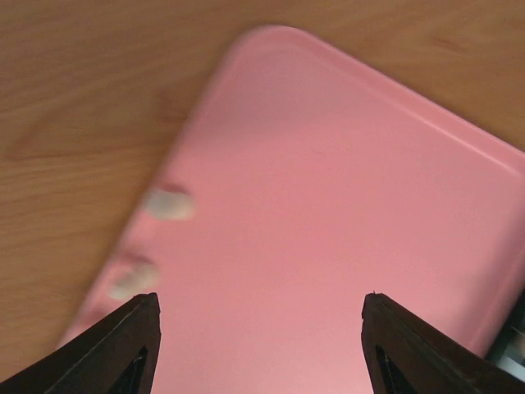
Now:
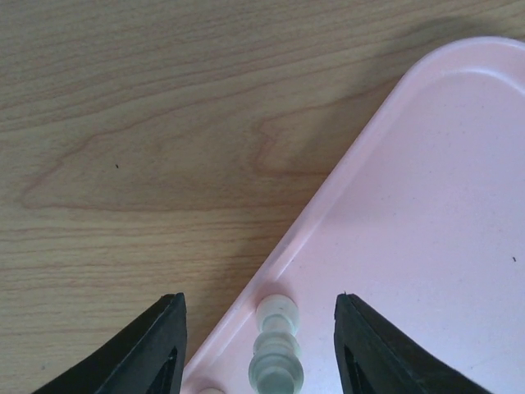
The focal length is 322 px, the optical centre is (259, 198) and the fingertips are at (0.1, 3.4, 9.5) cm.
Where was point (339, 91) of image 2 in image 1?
[206, 67]
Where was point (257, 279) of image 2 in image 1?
[156, 182]
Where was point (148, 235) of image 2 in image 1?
[96, 168]
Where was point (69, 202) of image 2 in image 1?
[43, 153]
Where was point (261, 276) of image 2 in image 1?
[159, 179]
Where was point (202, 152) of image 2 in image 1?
[127, 112]
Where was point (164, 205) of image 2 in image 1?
[105, 148]
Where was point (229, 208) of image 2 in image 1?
[147, 145]
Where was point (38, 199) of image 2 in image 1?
[22, 154]
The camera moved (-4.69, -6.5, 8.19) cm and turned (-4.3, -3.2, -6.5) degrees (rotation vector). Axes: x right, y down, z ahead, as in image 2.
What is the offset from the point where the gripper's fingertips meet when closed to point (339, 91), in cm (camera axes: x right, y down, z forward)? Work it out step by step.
Same point in image 1: (206, 67)
Lens distortion: small
Without the rotation = (206, 67) rotated by (4.3, 3.2, 6.5) degrees = (240, 35)
Shift in x = 240 − 339 = -99 px
Pixels from centre = 240 − 259 = -19 px
Depth = (focal length × move right − pixels from centre × move ahead) / shift = (322 × (-4.69) − (-19) × 8.19) / (-99) = (-1510.18 − (-155.61)) / (-99) = -1354.57 / (-99) = 13.7 cm
Right of the camera = (x − centre x) × depth / focal length = (339 − 259) × 13.7 / 322 = 3.4 cm
Down from the camera = (y − centre y) × depth / focal length = (91 − 198) × 13.7 / 322 = -4.6 cm
Offset = (right, down, depth) − fingertips = (3.4, -4.6, 13.7) − (0.1, 3.4, 9.5) = (3.3, -8.0, 4.2) cm
Would closing now pinch that exact spot? no
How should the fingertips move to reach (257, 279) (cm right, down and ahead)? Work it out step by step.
Same point in image 1: (156, 182)
Lens distortion: small
Without the rotation = (156, 182) rotated by (4.3, 3.2, 6.5) degrees = (179, 148)
Shift in y = 148 − 279 = -131 px
Pixels from centre = 148 − 198 = -50 px
Depth = (focal length × move down − pixels from centre × move ahead) / shift = (322 × (-6.5) − (-50) × 8.19) / (-131) = (-2093 − (-409.5)) / (-131) = -1683.5 / (-131) = 12.9 cm
Right of the camera = (x − centre x) × depth / focal length = (257 − 259) × 12.9 / 322 = -0.1 cm
Down from the camera = (y − centre y) × depth / focal length = (279 − 198) × 12.9 / 322 = 3.2 cm
Offset = (right, down, depth) − fingertips = (-0.1, 3.2, 12.9) − (0.1, 3.4, 9.5) = (-0.2, -0.2, 3.4) cm
Would closing now pinch that exact spot? no
